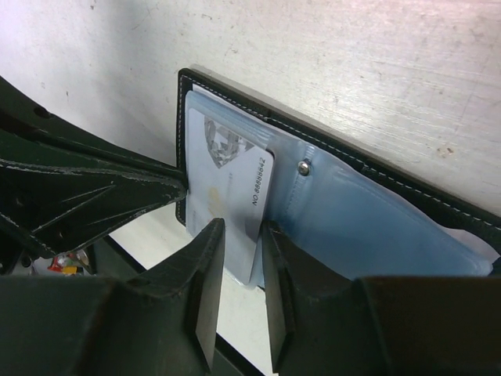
Measured directly from the gripper's fingertips, is the card holder at pixel x=361, y=215 at most 13 centimetres away?
A. Yes
B. No

A

To reach the white credit card at pixel x=228, y=170, which way would the card holder at pixel x=361, y=215 need to slide across the image, right or left?
A. left
B. right

A

